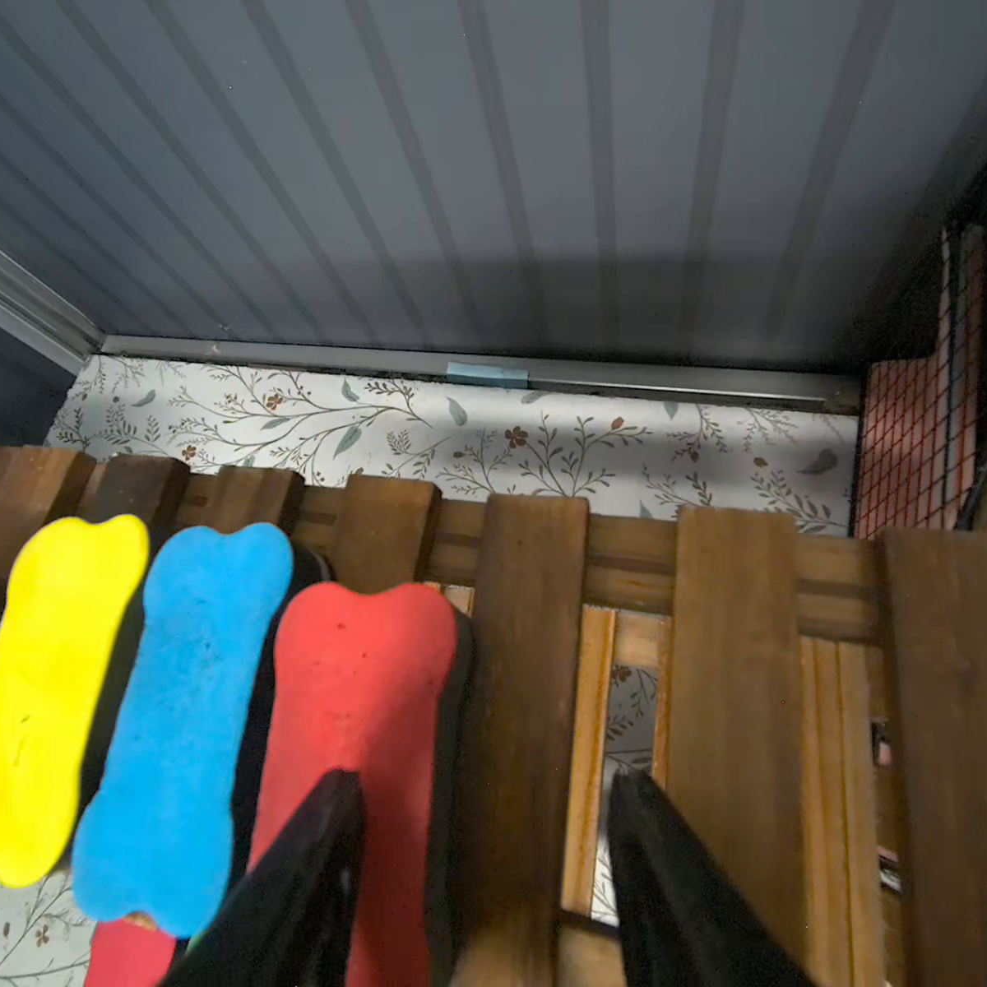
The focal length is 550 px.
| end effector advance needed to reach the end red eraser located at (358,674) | 15 mm |
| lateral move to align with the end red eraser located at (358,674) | 26 mm left |
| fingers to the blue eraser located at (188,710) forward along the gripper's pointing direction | 17 mm |
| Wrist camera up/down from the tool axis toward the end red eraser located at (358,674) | Up |
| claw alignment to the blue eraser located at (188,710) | 61 mm left, 1 mm up |
